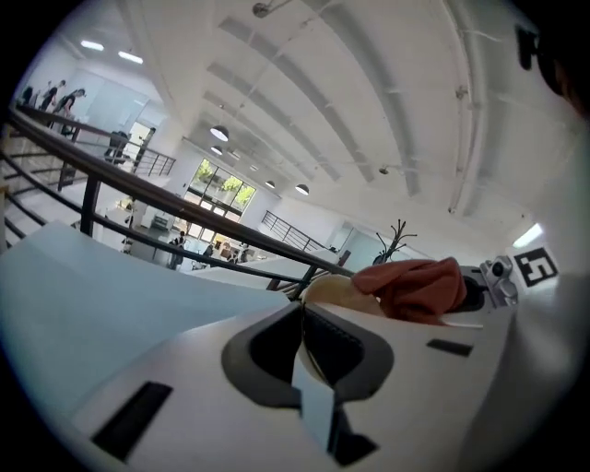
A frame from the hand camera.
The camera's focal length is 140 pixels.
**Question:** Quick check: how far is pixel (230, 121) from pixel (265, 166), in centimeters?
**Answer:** I'd say 262.4 cm.

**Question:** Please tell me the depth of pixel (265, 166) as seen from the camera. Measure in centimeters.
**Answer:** Approximately 622.3 cm.

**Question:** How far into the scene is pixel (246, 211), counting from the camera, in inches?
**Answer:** Around 264.4 in.

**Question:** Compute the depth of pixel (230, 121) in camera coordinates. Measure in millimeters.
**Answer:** Close to 3830 mm.

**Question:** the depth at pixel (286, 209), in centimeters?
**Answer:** The camera is 653.2 cm from pixel (286, 209).

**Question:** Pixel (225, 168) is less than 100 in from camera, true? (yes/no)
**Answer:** No.

